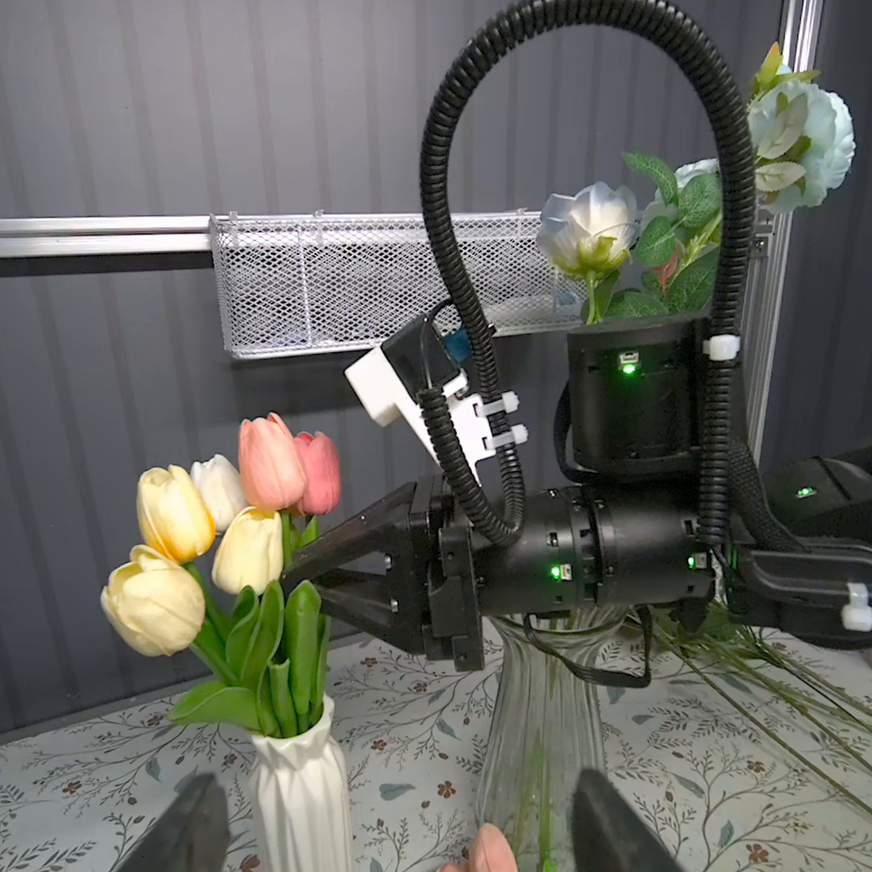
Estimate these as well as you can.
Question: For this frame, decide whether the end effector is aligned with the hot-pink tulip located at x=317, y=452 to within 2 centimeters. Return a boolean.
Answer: False

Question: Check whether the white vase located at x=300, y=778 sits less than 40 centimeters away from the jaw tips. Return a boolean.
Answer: True

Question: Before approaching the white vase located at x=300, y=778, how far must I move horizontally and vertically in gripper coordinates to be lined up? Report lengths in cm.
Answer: 5.4 centimeters to the left, 20.8 centimeters down.

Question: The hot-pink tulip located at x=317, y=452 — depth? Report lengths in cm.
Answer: About 29.5 centimeters.

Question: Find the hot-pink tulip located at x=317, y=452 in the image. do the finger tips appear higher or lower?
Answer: Lower.

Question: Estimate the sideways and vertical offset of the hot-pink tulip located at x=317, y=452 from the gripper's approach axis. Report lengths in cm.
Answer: 3.9 centimeters to the left, 3.5 centimeters down.

